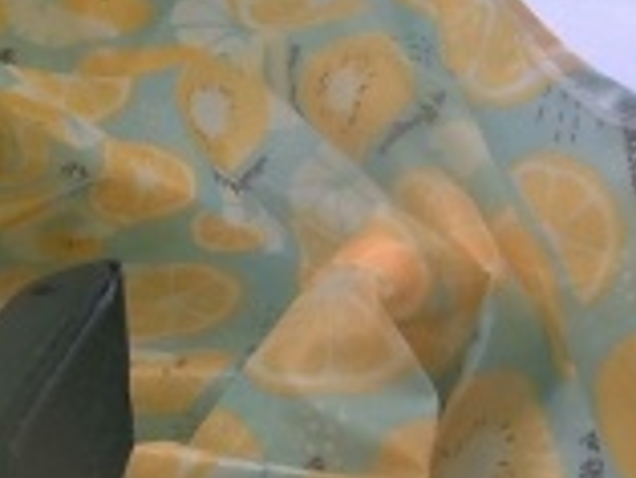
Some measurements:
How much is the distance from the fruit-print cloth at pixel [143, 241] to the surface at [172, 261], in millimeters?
8 mm.
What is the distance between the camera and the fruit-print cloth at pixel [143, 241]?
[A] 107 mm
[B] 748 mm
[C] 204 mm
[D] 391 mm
C
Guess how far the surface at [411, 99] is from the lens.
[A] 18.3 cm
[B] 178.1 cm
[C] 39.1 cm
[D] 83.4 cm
A
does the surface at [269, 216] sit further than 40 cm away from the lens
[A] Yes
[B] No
B
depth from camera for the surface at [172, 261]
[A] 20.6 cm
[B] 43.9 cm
A
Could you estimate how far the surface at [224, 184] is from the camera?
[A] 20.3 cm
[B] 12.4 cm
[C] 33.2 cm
A
